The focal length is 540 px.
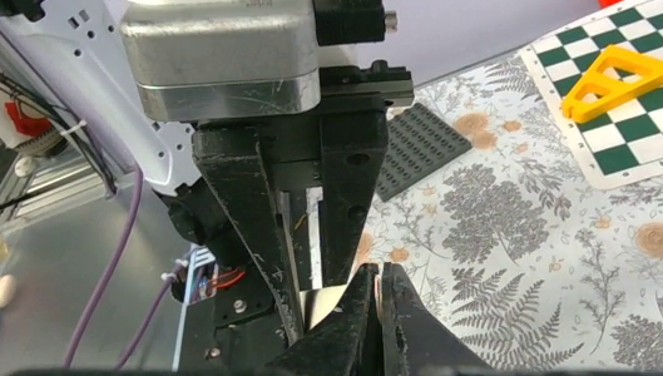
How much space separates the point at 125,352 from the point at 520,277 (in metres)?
0.437

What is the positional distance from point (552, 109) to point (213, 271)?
0.453 metres

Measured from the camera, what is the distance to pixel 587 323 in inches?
16.98

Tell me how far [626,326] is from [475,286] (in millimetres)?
136

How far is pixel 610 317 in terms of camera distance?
427 millimetres

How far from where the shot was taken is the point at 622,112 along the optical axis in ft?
1.918

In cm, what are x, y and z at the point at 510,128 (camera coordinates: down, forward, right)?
(-7.2, 64.4, 21.8)

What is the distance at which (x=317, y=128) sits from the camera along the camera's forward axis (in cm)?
18.8

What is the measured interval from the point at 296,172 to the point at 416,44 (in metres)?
0.682

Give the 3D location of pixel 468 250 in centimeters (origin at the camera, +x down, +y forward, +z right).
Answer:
(6.3, 53.8, 13.9)

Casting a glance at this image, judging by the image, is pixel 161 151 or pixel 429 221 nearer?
pixel 161 151

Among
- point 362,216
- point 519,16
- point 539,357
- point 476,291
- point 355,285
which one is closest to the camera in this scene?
point 355,285

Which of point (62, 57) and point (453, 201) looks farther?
point (453, 201)

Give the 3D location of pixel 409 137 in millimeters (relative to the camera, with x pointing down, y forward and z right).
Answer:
(-66, 701, 102)

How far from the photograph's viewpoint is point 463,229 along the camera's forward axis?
22.00 inches

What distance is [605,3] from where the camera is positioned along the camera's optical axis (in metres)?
0.772

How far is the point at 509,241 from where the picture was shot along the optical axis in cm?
52.4

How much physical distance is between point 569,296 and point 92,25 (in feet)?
1.502

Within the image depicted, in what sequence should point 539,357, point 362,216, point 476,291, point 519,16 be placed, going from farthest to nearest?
point 519,16 → point 476,291 → point 539,357 → point 362,216

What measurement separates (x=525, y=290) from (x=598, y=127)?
228mm

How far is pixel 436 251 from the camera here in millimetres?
553

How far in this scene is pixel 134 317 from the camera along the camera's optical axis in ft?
2.187

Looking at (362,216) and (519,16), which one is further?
(519,16)
